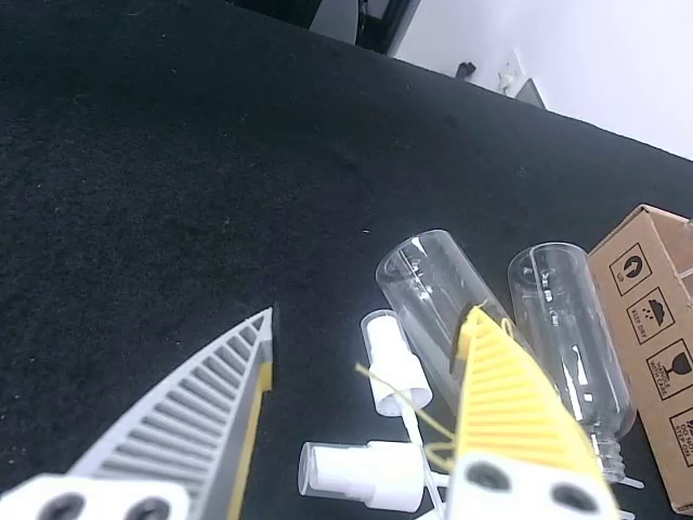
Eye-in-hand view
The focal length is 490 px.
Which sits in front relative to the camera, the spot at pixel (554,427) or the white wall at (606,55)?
spot at pixel (554,427)

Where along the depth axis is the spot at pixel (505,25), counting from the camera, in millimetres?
1629

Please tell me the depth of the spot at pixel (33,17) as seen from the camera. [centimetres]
28.4

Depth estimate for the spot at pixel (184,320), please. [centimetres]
20.0

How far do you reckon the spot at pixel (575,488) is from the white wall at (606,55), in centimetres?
135.1

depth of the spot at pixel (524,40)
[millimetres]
1519

